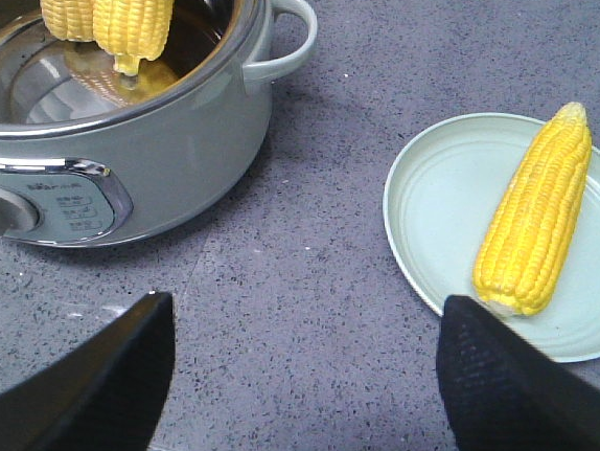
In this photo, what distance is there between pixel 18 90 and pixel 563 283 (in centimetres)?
41.1

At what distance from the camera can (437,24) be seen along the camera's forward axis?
50.4cm

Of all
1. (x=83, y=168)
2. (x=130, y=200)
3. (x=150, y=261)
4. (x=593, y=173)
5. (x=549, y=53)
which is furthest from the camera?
(x=549, y=53)

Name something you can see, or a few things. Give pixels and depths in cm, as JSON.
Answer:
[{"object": "green plate", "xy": [437, 199], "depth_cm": 39.0}]

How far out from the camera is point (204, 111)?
285 millimetres

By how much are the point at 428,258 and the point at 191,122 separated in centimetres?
18.8

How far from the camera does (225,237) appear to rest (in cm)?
37.7

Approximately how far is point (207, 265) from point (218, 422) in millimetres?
103

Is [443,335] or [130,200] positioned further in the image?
[130,200]

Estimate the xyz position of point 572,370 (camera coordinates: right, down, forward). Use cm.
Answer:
(17.6, 9.4, 33.9)

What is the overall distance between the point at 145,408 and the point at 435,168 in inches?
13.34

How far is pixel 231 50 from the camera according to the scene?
286 millimetres

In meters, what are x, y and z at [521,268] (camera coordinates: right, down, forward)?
(0.138, 0.027, 0.323)

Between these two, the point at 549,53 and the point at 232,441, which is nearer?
the point at 232,441

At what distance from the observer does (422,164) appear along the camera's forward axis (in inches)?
15.58

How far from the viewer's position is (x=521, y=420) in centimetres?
7.9

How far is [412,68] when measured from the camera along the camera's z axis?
472 millimetres

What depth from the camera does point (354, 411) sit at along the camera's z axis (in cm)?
32.2
